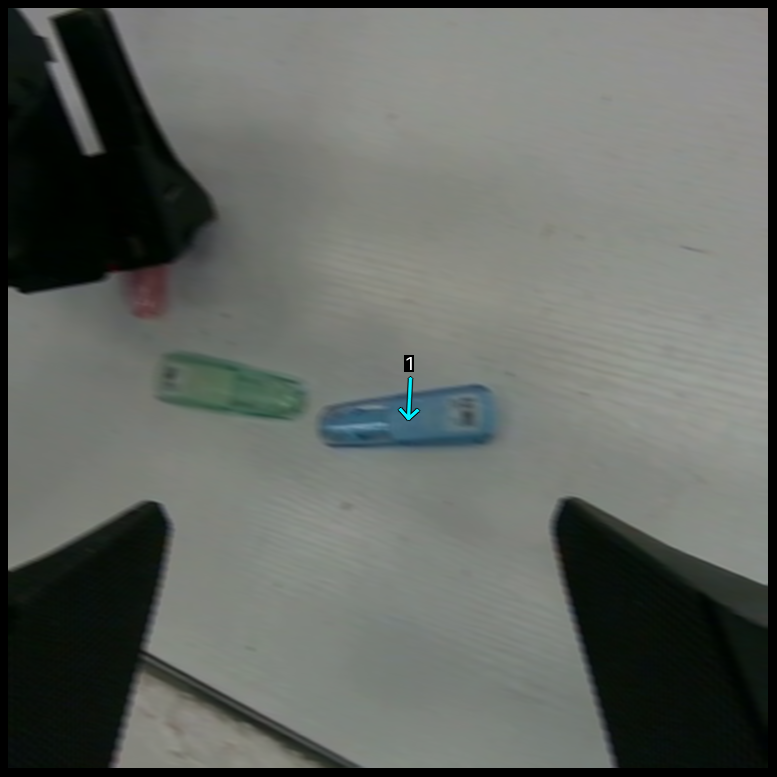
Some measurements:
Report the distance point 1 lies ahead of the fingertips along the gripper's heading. Approx. 11.6 cm
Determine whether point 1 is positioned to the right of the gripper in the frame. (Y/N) Y
